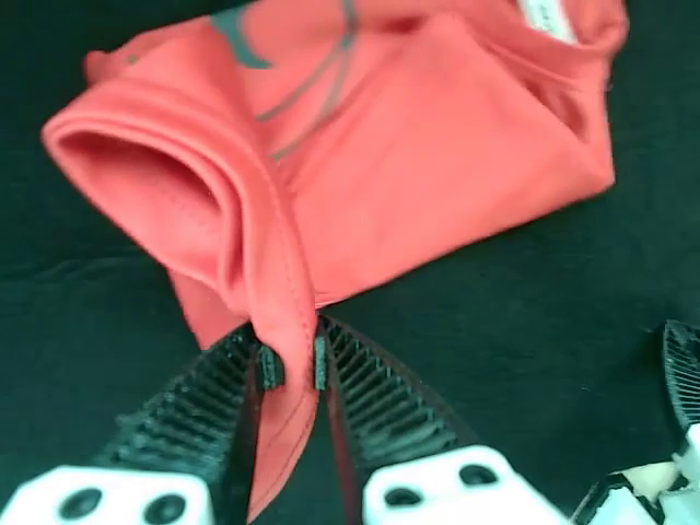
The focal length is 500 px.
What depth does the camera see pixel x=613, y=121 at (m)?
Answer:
0.223
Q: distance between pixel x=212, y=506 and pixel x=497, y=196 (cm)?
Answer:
17.0
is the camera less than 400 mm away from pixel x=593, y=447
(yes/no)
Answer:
Yes
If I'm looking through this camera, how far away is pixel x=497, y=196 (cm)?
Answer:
20.7
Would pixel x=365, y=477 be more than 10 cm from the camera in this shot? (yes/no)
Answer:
No
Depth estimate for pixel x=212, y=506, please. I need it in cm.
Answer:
7.3
